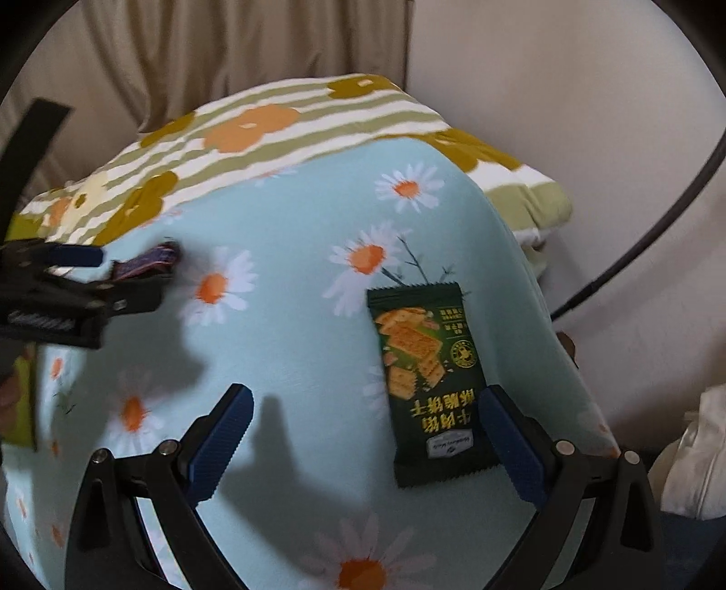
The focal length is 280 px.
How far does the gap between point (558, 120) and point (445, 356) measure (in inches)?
25.88

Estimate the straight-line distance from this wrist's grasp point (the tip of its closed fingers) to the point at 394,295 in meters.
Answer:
0.050

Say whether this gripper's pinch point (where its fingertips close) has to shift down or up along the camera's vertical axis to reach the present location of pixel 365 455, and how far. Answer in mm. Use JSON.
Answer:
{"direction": "down", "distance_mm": 30}

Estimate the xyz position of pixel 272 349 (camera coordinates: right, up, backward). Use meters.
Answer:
(-0.047, -0.021, -0.139)

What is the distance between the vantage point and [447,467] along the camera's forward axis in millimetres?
109

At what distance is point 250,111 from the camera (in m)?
0.668

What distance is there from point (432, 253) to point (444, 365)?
7.2 centimetres

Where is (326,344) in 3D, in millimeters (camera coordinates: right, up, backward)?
(-19, -18, -140)

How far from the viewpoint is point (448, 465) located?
0.109 m

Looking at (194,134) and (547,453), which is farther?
(194,134)

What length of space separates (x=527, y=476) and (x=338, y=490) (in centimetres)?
8.2

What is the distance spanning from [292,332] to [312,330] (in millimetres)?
11

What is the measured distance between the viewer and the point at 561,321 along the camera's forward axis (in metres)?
0.592

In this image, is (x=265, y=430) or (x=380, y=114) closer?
(x=265, y=430)

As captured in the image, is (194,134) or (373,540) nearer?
(373,540)

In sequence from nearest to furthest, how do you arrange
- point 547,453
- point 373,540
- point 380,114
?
1. point 547,453
2. point 373,540
3. point 380,114

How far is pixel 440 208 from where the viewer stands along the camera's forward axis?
179 millimetres

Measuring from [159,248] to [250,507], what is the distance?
0.562ft

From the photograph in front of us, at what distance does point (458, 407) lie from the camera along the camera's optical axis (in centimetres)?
11.7

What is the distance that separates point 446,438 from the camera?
0.113m

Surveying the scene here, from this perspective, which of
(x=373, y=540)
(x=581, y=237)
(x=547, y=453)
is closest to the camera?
(x=547, y=453)

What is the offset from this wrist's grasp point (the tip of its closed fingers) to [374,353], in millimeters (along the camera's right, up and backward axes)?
(4, 14, -9)

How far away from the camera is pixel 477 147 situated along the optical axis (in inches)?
16.96

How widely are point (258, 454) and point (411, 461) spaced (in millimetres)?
72

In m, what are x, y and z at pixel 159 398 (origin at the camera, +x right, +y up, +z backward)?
(-0.118, -0.051, -0.124)

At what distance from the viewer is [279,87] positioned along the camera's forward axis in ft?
2.416

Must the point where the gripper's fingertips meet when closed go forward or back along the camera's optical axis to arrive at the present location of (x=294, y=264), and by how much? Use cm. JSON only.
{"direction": "forward", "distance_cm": 3.4}
